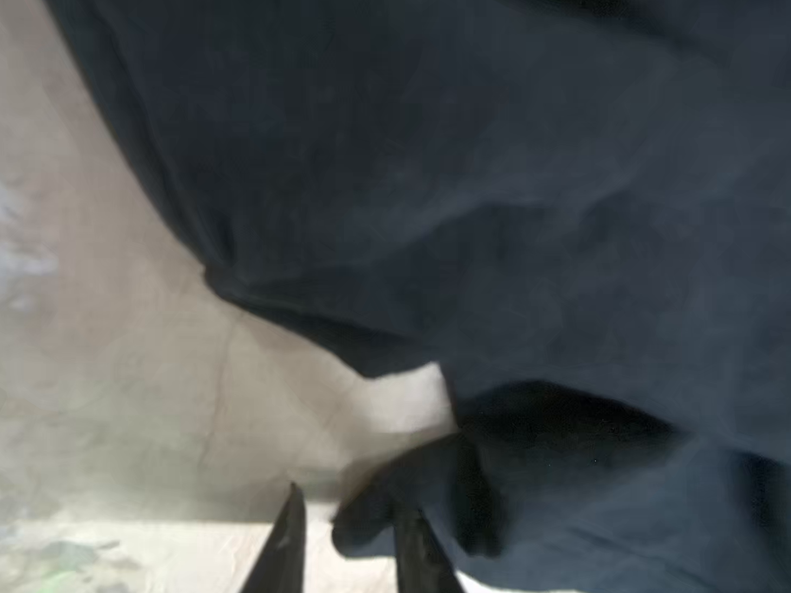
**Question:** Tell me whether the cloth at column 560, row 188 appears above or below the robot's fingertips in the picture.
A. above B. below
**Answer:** A

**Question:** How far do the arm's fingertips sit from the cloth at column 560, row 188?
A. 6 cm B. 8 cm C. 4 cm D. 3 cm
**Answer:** B

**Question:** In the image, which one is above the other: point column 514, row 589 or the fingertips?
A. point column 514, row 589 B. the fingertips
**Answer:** B

